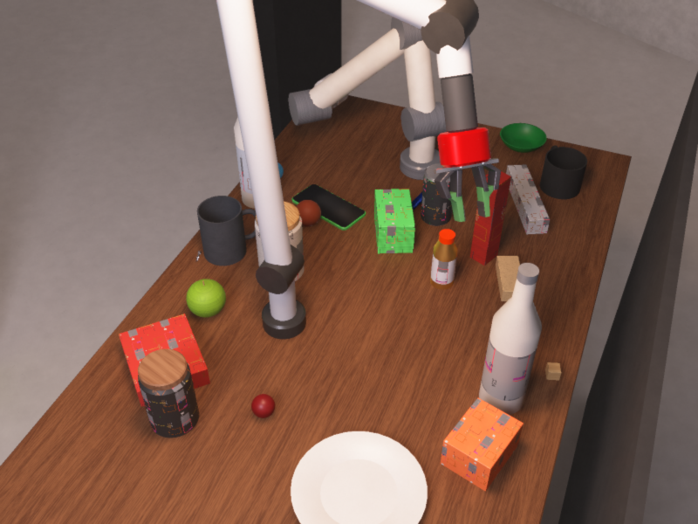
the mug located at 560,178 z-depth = 1.7 m.
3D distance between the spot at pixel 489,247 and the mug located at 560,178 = 0.3 m.
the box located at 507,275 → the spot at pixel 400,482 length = 0.5 m.
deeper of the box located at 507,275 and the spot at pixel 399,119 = The spot at pixel 399,119.
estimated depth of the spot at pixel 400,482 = 1.2 m.
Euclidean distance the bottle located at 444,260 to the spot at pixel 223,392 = 0.5 m.
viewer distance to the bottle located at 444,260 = 1.5 m.
